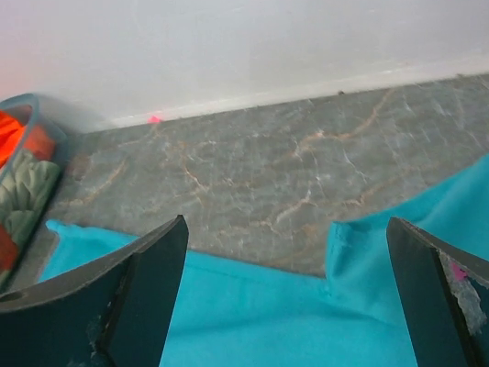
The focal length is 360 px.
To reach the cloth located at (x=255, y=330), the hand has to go left.
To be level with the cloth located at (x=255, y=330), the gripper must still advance 0.6 centimeters.
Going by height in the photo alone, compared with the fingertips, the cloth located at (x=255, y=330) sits lower.
